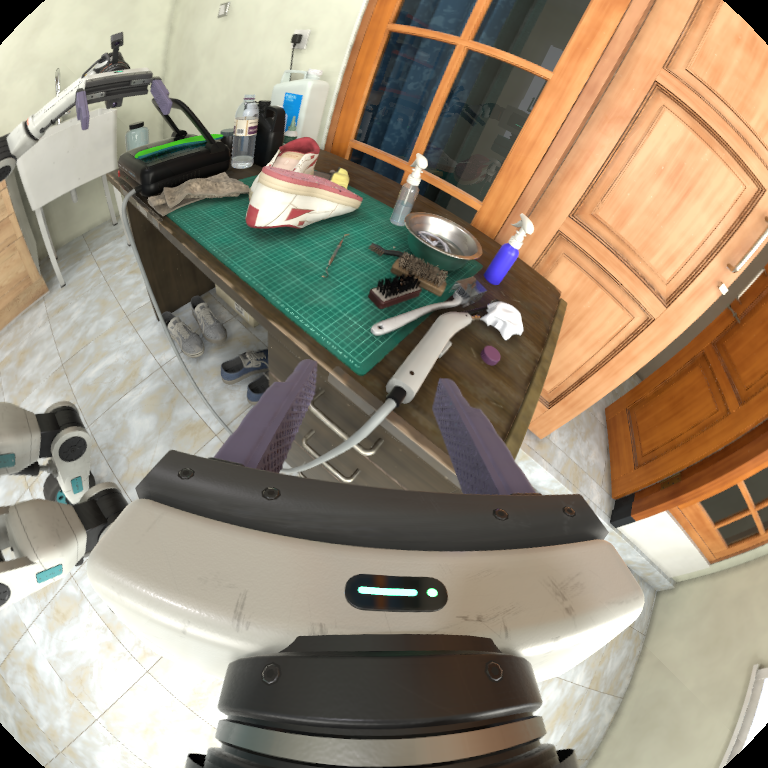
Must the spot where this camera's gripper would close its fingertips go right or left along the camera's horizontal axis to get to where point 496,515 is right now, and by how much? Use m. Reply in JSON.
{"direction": "right", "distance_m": 0.034}

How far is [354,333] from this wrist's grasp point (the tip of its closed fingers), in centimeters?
22.5

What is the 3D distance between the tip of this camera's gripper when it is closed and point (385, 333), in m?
0.239

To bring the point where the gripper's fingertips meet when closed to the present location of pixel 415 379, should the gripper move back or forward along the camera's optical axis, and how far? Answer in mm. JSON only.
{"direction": "forward", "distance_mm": 156}

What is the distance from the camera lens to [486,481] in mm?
110

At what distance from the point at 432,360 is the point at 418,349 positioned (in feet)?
0.075

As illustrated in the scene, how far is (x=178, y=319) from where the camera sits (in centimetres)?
106.1

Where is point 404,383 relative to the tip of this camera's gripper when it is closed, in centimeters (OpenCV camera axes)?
(2.9, -0.2, 14.8)

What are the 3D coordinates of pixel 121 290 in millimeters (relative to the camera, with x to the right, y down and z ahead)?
(-1345, -479, 1128)

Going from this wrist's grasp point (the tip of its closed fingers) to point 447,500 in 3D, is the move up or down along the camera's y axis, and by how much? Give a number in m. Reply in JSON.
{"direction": "down", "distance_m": 0.029}

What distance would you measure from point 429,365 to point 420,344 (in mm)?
34

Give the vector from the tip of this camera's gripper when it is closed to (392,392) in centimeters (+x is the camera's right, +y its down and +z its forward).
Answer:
(1.5, 0.9, 14.9)

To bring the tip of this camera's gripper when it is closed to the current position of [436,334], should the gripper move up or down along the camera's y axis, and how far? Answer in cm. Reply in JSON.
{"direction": "up", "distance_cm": 6.9}

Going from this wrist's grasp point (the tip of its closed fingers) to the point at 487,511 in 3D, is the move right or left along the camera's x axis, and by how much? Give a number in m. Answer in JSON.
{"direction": "right", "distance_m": 0.032}

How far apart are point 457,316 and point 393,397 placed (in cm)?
19.1

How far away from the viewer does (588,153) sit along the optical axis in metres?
0.507

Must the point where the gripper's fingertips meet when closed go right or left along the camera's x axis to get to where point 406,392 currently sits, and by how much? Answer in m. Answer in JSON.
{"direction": "right", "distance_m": 0.032}

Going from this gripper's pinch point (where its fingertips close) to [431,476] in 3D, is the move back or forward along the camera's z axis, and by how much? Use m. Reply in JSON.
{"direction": "forward", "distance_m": 0.232}

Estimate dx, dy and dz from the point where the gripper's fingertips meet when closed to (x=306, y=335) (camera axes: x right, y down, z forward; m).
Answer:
(-0.098, -0.065, 0.189)

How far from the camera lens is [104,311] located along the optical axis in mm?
1039
